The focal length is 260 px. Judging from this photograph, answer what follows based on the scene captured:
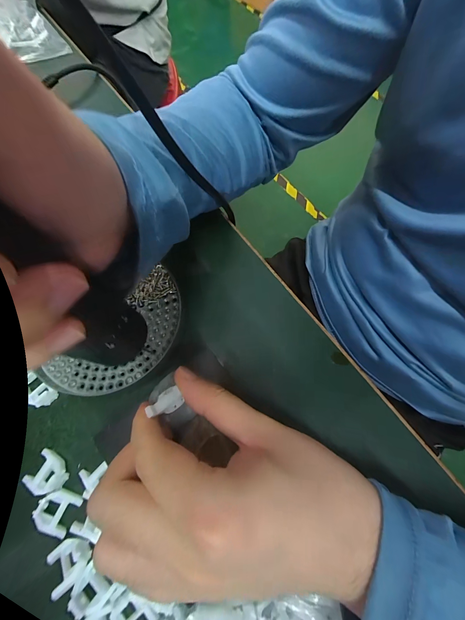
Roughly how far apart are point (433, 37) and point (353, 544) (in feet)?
0.867

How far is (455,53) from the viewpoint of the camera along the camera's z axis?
14.7 cm

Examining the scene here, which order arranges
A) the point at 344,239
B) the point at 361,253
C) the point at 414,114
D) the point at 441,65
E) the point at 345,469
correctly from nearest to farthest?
the point at 345,469, the point at 441,65, the point at 414,114, the point at 361,253, the point at 344,239

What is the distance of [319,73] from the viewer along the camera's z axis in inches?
7.49

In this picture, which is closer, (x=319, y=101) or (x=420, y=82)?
(x=420, y=82)

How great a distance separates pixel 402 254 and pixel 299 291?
6.72 inches

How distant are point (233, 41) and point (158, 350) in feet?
7.966

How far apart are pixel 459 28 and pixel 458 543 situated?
0.257m

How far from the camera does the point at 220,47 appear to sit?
1.722 meters

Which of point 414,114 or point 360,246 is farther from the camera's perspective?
point 360,246

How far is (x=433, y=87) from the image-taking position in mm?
163

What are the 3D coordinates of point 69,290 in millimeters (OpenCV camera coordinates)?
(-48, -6, 76)

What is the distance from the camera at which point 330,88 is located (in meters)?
0.200

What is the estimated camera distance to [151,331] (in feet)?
0.651

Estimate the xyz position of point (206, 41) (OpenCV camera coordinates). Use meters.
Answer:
(-0.171, -1.800, 1.732)

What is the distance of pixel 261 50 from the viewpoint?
202 mm

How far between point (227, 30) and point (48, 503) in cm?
262.5

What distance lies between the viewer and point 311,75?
0.192m

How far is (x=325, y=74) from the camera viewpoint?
190mm

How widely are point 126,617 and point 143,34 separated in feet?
3.102

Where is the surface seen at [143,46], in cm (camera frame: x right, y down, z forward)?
(-21.0, -62.2, 61.0)

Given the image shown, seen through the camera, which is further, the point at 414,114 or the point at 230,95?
the point at 230,95

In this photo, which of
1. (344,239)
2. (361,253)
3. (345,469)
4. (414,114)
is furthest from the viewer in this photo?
(344,239)
